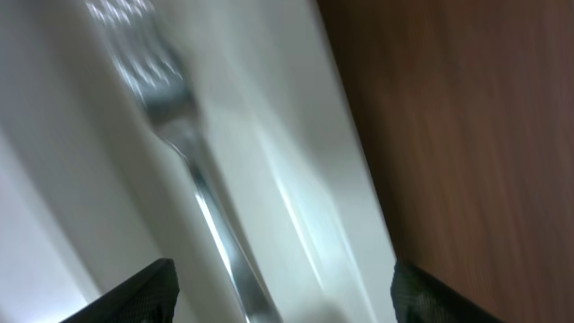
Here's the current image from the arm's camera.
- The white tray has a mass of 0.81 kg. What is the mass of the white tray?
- 0.81 kg
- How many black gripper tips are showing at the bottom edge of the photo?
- There are two black gripper tips at the bottom edge.
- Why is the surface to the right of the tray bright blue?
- The surface to the right of the tray isn't blue; it is dark brown.
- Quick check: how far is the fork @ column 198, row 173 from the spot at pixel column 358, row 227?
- around 8.3 cm
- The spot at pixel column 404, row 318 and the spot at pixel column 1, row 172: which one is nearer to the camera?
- the spot at pixel column 404, row 318
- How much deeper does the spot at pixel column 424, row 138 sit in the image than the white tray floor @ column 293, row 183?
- around 2.9 cm
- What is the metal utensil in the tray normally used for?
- Picking up and eating food
